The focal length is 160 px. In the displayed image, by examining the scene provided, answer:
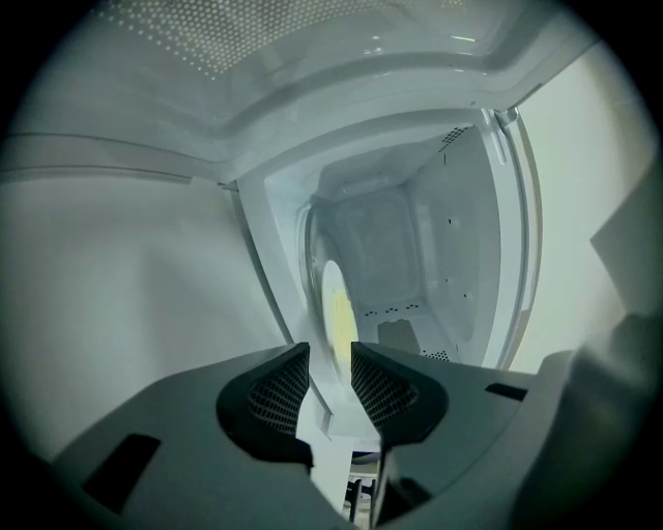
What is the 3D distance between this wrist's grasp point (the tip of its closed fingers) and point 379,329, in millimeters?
250

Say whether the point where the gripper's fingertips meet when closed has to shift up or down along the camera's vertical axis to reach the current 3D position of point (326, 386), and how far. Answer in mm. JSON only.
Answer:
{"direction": "down", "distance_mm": 94}

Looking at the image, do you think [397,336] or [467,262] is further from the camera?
[397,336]

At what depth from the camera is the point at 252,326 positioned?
0.122 m

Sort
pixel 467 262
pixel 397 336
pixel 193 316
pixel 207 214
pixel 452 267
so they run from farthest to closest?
pixel 397 336 > pixel 452 267 > pixel 467 262 > pixel 207 214 > pixel 193 316

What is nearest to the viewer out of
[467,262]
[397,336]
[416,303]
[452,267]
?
[467,262]

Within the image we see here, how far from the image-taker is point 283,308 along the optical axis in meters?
0.142

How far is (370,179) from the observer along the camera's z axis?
28.0 cm

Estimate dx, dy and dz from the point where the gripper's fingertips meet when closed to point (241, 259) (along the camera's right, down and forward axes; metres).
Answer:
(-0.090, -0.060, 0.020)

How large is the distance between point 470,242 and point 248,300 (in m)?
0.266

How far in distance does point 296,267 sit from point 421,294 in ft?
1.125

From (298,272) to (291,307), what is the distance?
34 millimetres

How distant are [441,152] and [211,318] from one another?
0.267 m

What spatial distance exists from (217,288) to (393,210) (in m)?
0.358

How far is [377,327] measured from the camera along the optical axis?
33.2 centimetres

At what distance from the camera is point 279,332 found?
150 millimetres

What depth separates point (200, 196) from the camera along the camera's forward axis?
9.5cm

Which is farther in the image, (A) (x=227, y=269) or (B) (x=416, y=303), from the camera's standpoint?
(B) (x=416, y=303)

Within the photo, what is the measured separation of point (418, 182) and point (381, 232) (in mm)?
137

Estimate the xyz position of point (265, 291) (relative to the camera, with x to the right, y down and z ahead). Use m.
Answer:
(-0.066, 0.025, 0.149)

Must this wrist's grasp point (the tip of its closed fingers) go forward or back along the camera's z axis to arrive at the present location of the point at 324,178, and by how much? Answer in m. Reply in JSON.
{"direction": "forward", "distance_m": 0.088}

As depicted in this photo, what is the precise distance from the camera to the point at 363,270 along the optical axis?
38.5 centimetres

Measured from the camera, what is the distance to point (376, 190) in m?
0.323

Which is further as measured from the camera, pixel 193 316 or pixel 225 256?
pixel 225 256

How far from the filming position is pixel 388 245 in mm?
359

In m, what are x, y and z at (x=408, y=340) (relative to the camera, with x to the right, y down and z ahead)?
(0.151, 0.146, 0.275)

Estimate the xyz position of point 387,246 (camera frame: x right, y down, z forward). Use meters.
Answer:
(0.133, -0.047, 0.360)
